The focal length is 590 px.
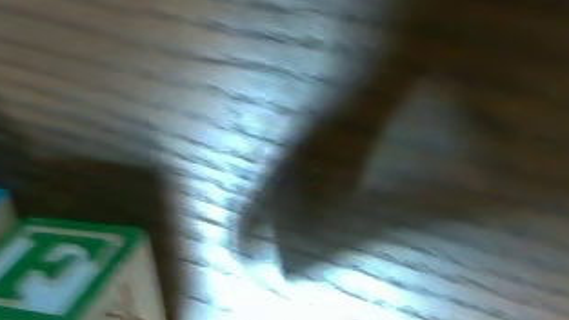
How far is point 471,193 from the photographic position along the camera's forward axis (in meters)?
0.09

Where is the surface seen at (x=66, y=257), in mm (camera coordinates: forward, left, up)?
(103, 40, -18)

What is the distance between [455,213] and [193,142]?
42 millimetres

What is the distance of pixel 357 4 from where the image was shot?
0.08 metres

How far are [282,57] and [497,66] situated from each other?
0.03 meters

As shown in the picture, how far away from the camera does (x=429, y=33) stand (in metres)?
0.08

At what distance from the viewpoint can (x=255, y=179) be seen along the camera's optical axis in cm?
9.8

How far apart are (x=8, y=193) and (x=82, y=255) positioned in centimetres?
2.5

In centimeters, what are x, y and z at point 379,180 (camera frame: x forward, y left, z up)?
(9.3, -1.4, -0.3)

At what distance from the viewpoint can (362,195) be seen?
9.5 cm

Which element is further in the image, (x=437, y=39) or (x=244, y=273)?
(x=244, y=273)

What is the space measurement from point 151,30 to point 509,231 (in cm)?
6.2

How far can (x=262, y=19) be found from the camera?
0.280 ft

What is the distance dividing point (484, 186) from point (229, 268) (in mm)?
46

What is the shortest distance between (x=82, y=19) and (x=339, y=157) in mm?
46

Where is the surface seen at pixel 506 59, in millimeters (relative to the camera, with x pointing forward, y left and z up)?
(81, -28, 13)

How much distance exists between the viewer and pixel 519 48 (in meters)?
0.08

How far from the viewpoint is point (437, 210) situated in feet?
0.30

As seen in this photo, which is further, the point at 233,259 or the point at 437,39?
the point at 233,259

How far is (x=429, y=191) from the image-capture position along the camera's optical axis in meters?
0.09
